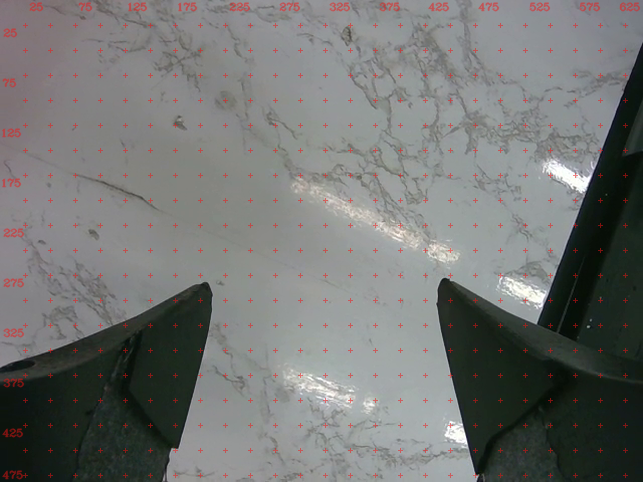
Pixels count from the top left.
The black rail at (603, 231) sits 32.6 centimeters from the camera.
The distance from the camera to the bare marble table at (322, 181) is 26.7 centimeters.
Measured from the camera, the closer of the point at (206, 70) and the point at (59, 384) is the point at (59, 384).
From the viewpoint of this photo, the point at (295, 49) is 26.2 centimeters away.
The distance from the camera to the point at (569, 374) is 6.9 centimeters.
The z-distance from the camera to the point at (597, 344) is 32.1 centimeters.
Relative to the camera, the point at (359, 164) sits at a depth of 27.4 centimeters.
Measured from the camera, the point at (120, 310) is 23.8 centimeters away.
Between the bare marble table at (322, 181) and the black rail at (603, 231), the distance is 24.3 centimeters.
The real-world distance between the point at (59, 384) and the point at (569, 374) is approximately 8.8 centimeters.
